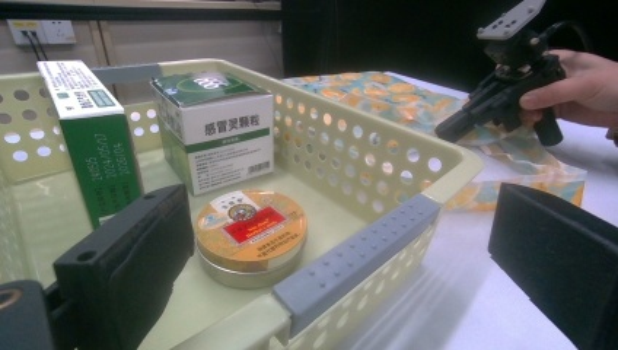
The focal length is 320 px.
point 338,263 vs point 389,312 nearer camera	point 338,263
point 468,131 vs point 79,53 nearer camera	point 468,131
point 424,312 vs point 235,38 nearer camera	point 424,312
